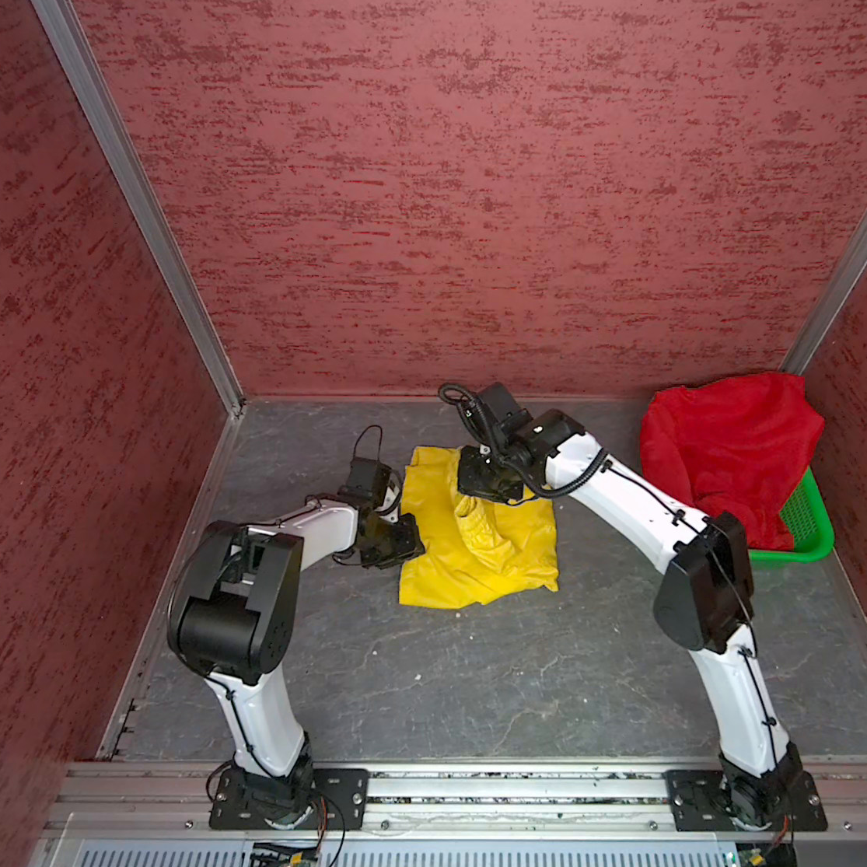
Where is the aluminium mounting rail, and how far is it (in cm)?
(863, 798), 77.0 cm
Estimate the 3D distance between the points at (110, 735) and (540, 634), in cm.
67.0
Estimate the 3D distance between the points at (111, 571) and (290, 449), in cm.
39.1
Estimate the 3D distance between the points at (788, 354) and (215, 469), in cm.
122.1
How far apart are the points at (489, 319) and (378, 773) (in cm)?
79.4
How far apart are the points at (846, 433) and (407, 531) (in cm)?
82.1
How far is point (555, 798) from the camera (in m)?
0.77
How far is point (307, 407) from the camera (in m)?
1.23
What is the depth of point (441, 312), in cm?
109.2
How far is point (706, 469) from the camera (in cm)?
103.3
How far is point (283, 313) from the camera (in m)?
1.10
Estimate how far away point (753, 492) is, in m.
1.03
